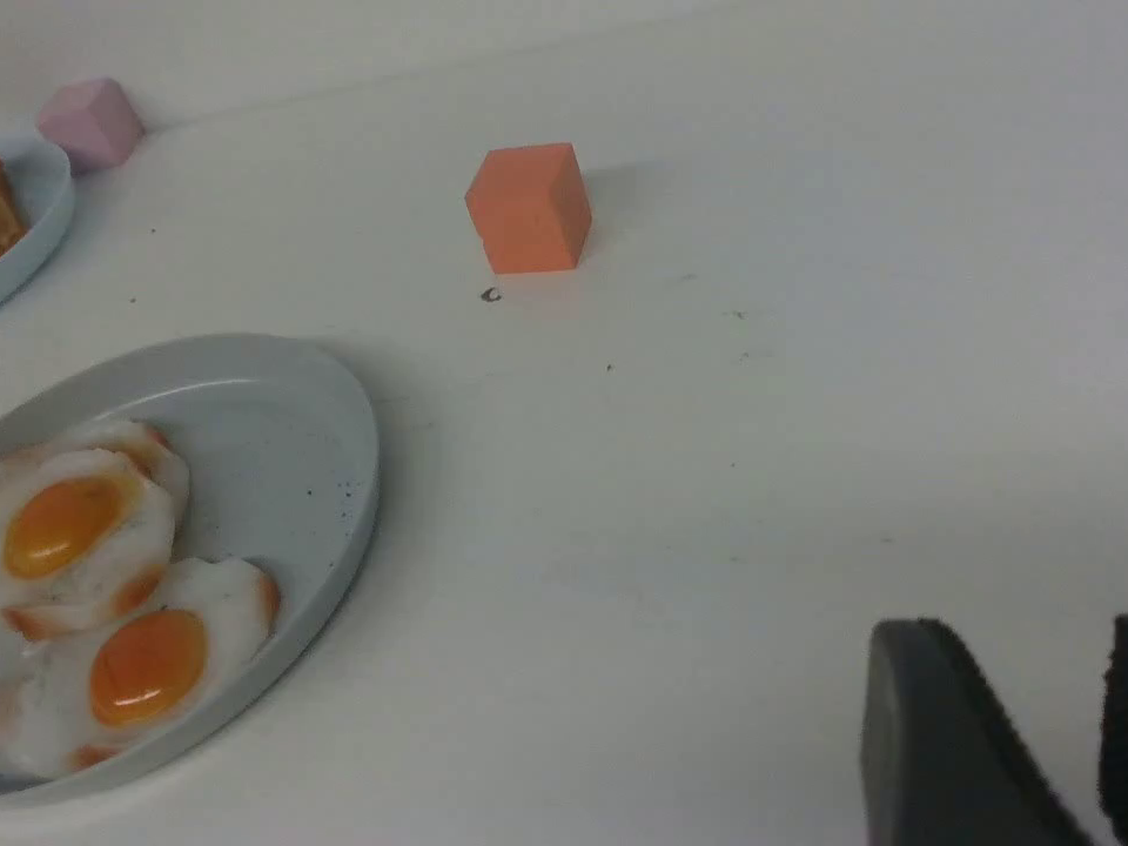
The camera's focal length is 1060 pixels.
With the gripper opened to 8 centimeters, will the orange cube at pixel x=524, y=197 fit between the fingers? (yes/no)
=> yes
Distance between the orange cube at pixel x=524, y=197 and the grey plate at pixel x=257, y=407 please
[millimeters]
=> 126 millimeters
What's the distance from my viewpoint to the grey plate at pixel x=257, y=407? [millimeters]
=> 397 millimeters
